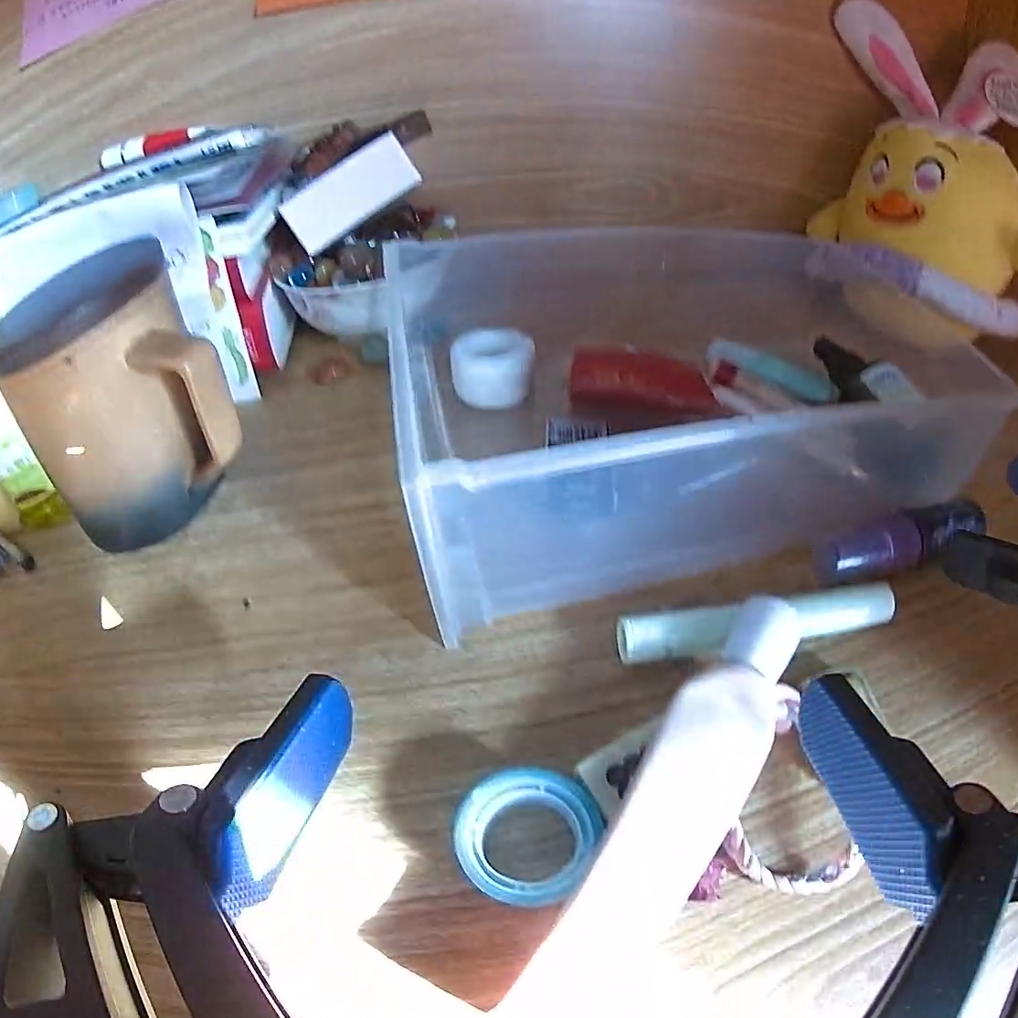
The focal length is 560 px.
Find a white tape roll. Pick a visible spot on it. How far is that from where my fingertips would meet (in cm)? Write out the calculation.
Where the fingertips would meet: at (576, 669), depth: about 13.1 cm
White tape roll: at (493, 363), depth: about 24.2 cm
Ahead = object depth - fingertip depth = 24.2 - 13.1 = 11.1 cm
Right of the fingertips: about -3.7 cm
Down from the fingertips: about -10.6 cm
Distance = sqrt(ahead^2 + right^2 + down^2) = sqrt(11.1^2 + (-3.7)^2 + (-10.6)^2) = 15.8 cm
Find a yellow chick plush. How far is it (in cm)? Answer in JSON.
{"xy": [934, 190], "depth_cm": 25.8}
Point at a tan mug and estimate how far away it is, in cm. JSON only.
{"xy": [121, 404], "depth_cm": 14.8}
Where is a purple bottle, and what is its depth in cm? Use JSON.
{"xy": [888, 545], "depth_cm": 19.7}
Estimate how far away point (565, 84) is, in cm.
27.7
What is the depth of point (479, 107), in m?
0.28
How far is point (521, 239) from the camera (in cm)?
23.7
